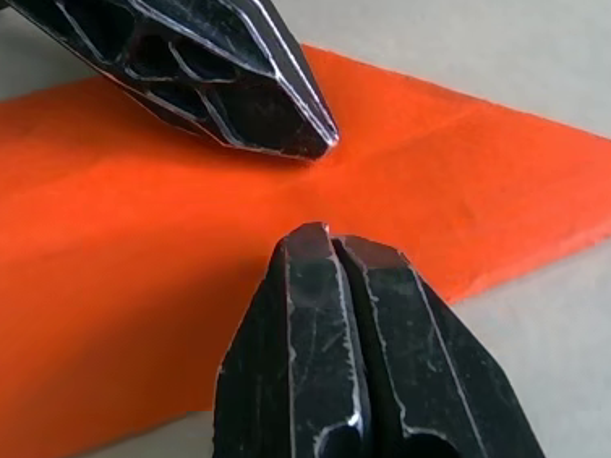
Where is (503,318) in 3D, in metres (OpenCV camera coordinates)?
(0.033, 0.015, 0.108)

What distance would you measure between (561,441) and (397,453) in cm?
5.0

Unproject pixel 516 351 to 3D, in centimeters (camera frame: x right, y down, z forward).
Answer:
(3.4, 2.0, 10.6)

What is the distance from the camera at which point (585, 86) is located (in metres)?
0.14

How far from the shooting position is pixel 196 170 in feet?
0.40

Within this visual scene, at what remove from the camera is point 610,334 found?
108mm

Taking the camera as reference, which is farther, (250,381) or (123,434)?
(123,434)

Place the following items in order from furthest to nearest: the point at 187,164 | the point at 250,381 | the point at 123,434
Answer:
the point at 187,164, the point at 123,434, the point at 250,381

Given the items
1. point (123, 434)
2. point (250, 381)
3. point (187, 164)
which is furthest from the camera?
point (187, 164)

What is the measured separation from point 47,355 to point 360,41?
92 millimetres

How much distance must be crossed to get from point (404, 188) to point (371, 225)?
0.42 inches

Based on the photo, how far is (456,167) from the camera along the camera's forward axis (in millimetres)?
121

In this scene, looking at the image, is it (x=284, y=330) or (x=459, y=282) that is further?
(x=459, y=282)

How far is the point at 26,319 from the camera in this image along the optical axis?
102 millimetres

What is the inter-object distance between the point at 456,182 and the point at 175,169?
5.3cm

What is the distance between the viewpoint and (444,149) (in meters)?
0.12

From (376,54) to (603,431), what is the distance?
8.5 cm

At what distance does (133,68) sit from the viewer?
10.7 centimetres

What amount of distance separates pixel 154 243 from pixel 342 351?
0.05 m

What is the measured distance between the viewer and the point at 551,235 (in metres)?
0.11

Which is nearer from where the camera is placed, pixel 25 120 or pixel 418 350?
pixel 418 350

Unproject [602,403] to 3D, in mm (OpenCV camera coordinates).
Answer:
(46, 27, 102)

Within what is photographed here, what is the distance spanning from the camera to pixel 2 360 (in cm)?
10.0
